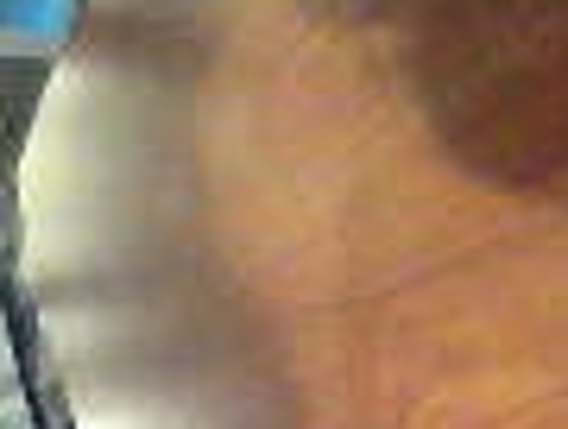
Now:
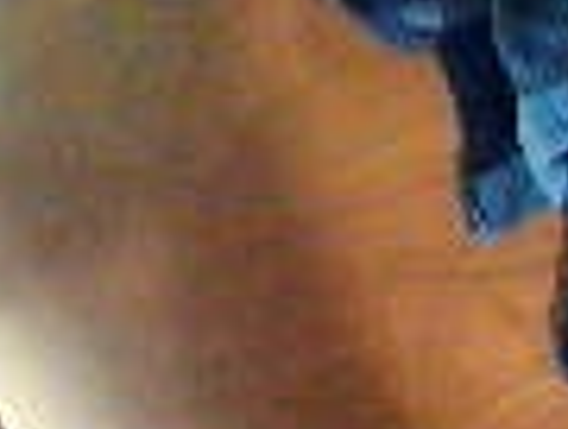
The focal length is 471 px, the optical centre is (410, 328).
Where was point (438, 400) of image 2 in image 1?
[363, 417]
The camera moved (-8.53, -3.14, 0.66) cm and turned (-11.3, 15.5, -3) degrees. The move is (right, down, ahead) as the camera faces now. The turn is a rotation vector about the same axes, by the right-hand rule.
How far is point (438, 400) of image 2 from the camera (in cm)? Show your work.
Match in image 1: (363, 417)
Lens distortion: small
Without the rotation = (363, 417) rotated by (11.3, -15.5, 3) degrees = (227, 319)
Parallax in x = 227 - 438 = -211 px
Pixels from centre = 227 - 410 = -183 px
Depth = (focal length * move right - pixels from centre * move ahead) / parallax = (471 * (-8.53) - (-183) * 0.66) / (-211) = (-4017.63 - (-120.78)) / (-211) = -3896.85 / (-211) = 18.5 cm
